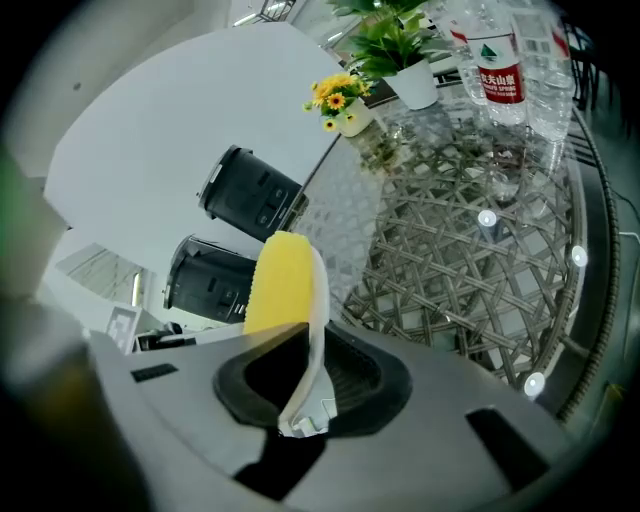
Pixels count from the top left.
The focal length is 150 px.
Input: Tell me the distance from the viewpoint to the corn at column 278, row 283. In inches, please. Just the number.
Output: 4.7
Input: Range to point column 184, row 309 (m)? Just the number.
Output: 0.975
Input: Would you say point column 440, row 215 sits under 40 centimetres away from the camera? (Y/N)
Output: Y
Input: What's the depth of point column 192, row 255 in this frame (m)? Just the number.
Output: 0.956
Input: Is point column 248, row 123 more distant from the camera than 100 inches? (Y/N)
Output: N
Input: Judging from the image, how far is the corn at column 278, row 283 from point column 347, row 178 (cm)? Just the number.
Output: 30.4
